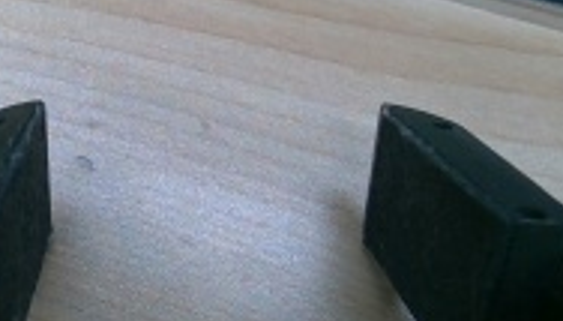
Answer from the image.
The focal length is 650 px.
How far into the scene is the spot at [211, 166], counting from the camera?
Around 0.112 m.
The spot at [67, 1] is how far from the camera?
0.123 m or so.
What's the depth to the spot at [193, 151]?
0.112 m or so.
